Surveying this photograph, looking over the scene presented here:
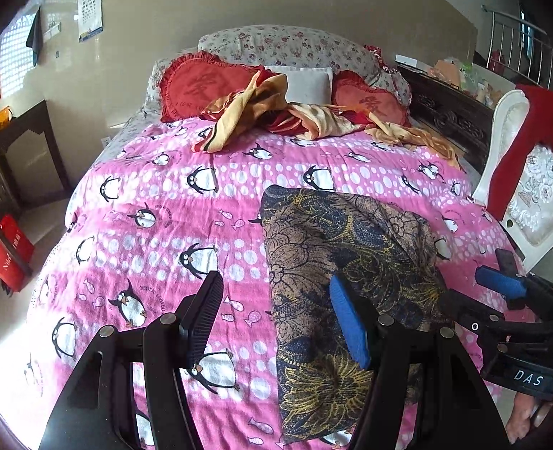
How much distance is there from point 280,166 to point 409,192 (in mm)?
235

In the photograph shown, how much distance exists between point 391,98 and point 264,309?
3.429 feet

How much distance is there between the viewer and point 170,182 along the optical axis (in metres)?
0.323

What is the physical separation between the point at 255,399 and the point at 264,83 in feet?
1.574

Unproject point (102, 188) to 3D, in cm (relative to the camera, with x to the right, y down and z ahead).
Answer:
(-31.1, -6.5, 30.5)

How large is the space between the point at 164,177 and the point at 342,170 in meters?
0.298

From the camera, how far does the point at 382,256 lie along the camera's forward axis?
232mm

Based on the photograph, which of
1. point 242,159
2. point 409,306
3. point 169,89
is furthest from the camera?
point 169,89

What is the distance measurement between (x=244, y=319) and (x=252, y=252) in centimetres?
8.6

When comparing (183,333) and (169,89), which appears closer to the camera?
(183,333)

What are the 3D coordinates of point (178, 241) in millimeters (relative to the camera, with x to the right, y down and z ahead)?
(-131, 22, 275)

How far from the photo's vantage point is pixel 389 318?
0.243ft

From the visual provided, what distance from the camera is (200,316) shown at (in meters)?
0.080

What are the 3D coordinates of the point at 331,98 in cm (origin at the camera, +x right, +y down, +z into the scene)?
(23.1, -53.3, 80.7)

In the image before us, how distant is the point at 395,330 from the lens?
0.067 metres

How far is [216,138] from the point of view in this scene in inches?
13.48

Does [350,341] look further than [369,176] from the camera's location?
No

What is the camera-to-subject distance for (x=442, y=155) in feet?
1.707

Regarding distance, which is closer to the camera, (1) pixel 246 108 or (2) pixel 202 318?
(2) pixel 202 318

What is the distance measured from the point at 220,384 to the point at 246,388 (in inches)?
1.02

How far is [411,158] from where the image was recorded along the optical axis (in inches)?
16.73

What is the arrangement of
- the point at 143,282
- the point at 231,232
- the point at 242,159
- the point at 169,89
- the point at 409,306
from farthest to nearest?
1. the point at 169,89
2. the point at 242,159
3. the point at 231,232
4. the point at 143,282
5. the point at 409,306

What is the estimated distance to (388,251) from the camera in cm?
23.5
